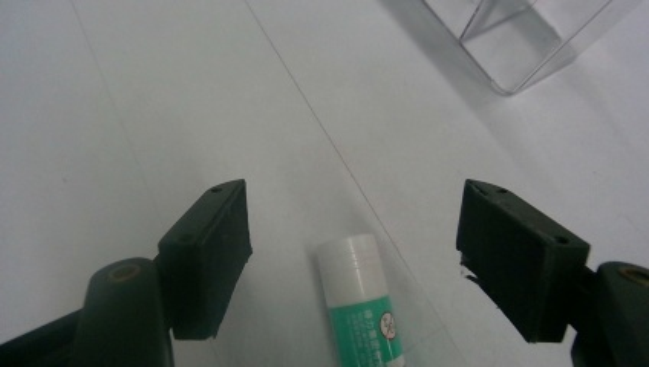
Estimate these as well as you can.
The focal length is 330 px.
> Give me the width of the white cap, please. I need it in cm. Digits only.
2.4
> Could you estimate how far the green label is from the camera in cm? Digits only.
12.1
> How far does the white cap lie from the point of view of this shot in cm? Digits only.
12.7
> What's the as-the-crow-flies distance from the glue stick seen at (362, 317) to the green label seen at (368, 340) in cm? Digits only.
0.8
